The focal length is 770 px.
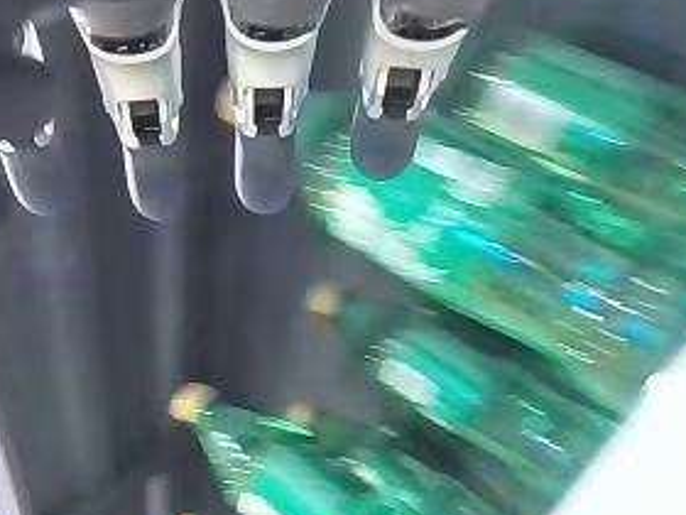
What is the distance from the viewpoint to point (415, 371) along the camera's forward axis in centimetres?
46.6

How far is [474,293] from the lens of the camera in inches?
13.22

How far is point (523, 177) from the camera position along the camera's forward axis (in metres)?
0.35

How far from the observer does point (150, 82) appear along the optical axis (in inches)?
7.00

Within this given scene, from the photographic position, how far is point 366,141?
0.17m

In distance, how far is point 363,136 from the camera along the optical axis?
16.5 cm

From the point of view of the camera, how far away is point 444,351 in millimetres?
466

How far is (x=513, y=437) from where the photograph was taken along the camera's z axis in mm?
461

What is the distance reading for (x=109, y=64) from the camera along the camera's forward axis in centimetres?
17.1
